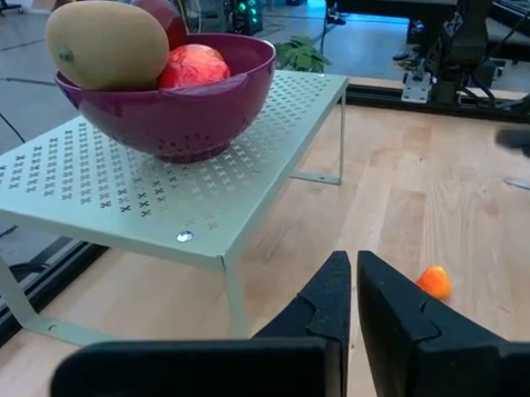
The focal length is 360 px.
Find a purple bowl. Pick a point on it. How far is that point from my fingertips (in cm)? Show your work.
Where the fingertips would meet: at (350, 263), depth ~ 11.0 cm
Purple bowl: at (178, 123), depth ~ 22.1 cm
Forward = object depth - fingertip depth = 22.1 - 11.0 = 11.1 cm
Right of the fingertips ~ -9.5 cm
Down from the fingertips ~ -6.6 cm
Straight-line distance = sqrt(forward**2 + right**2 + down**2) = sqrt(11.1**2 + (-9.5)**2 + (-6.6)**2) = 16.0 cm
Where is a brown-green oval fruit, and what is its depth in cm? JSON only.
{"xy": [107, 39], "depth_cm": 19.5}
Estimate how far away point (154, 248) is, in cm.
20.6
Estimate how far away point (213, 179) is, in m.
0.26
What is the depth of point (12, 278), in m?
0.31
